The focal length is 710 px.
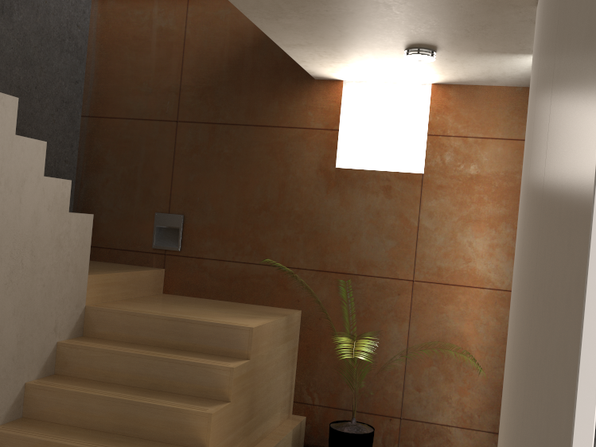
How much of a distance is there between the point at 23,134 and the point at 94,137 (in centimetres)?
66

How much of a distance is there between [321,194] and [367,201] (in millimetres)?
320

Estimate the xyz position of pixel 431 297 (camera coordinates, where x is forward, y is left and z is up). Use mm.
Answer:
(4626, -881, -485)

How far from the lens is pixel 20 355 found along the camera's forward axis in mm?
3647

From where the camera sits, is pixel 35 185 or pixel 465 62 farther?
pixel 465 62

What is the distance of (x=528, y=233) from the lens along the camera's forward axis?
1.87 meters

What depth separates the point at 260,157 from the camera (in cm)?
497

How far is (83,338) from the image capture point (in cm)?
411

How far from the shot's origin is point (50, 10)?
491cm

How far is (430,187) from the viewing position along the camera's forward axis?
465 cm

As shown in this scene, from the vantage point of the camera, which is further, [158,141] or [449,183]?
[158,141]

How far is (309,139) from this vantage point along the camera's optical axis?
192 inches

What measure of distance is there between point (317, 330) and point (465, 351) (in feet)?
3.27

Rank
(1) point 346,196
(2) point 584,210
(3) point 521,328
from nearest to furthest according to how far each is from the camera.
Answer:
(2) point 584,210
(3) point 521,328
(1) point 346,196

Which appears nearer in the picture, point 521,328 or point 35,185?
point 521,328

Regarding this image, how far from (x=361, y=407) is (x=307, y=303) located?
79 centimetres

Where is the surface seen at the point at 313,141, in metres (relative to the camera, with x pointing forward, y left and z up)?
(4.87, -0.11, 0.56)

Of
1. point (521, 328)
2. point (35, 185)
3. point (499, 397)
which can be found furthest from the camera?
point (499, 397)

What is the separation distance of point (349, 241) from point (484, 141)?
3.61 feet

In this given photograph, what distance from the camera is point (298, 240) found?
4882 millimetres

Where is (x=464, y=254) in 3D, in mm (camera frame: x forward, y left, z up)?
(4576, -1085, -200)

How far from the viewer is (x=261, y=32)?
499 cm

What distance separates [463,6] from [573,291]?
257cm
